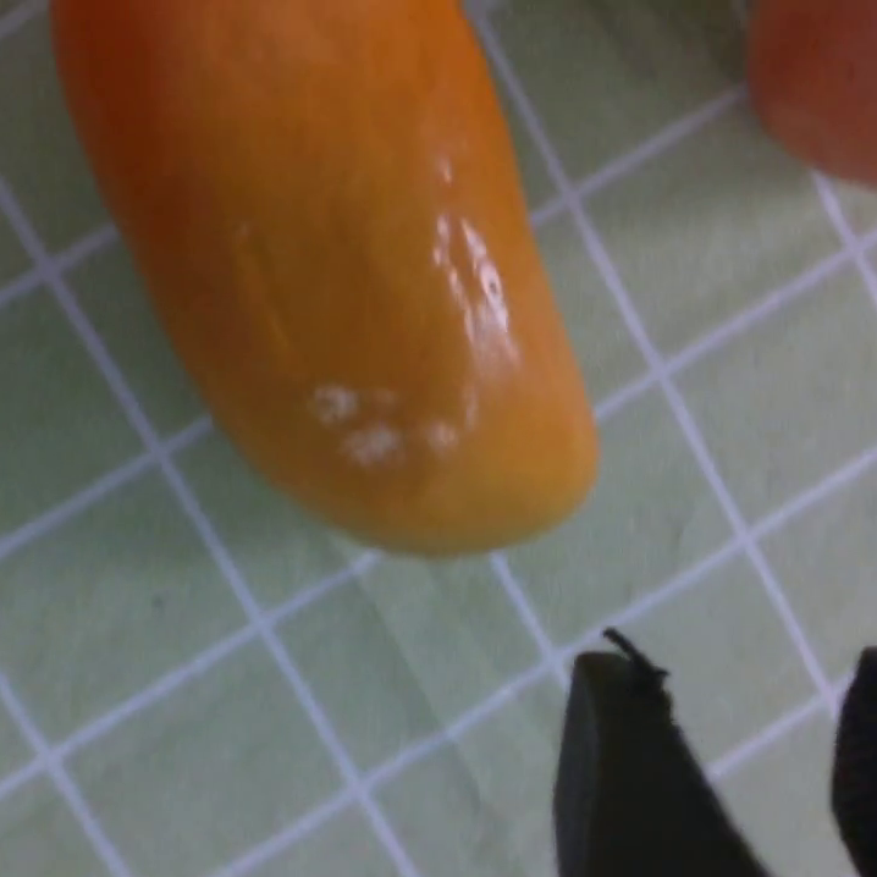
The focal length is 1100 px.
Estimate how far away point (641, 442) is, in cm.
23.6
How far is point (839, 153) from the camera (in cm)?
18.1
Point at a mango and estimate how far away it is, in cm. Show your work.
Position in the image: (323, 268)
Edges: (156, 308), (523, 201)
Apparent size = √((523 - 156)² + (308 - 201)²) = 382 px
Real size ≈ 6.0 cm
Distance from the camera = focal length × real size / apparent size = 1100 × 6.0 / 382 = 17.3 cm
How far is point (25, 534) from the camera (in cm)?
21.4
